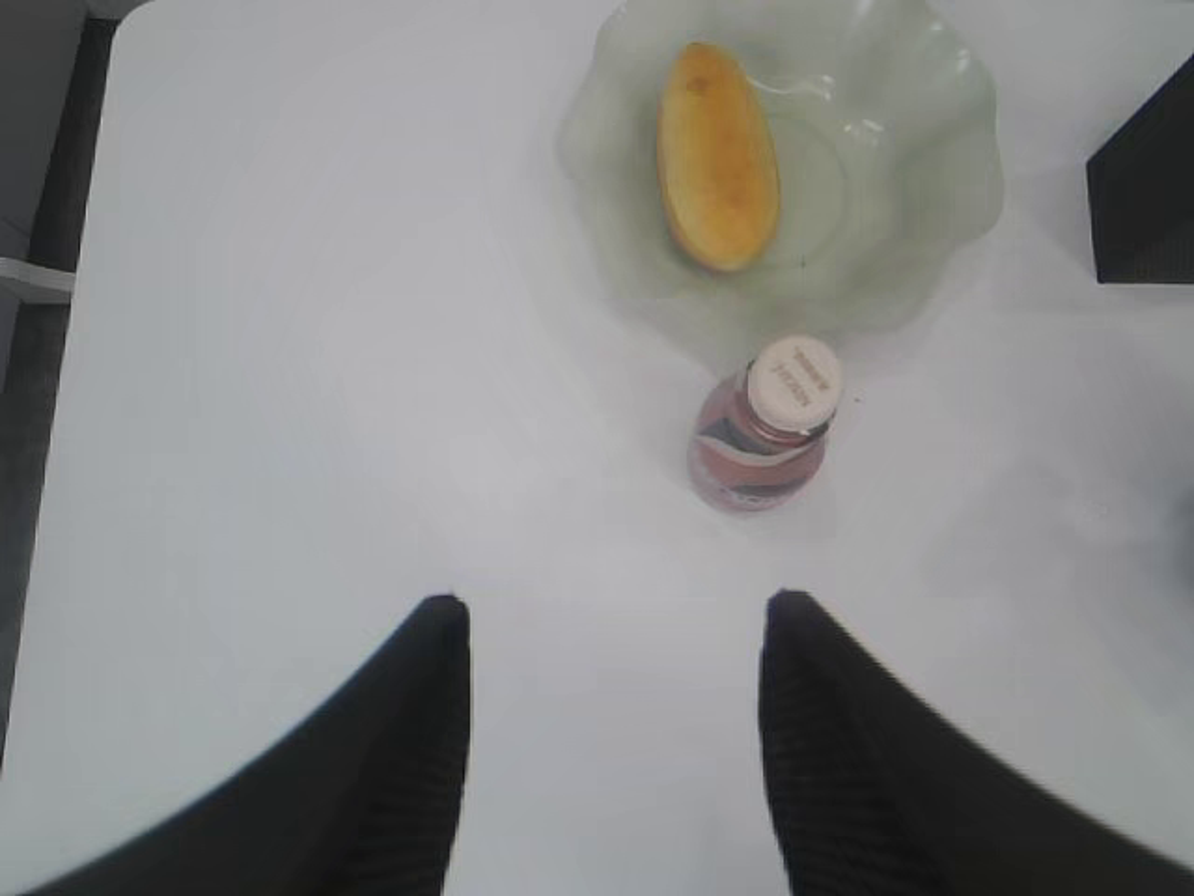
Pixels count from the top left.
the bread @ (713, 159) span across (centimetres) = 5.9
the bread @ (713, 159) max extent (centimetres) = 11.7
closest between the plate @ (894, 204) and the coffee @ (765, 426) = coffee
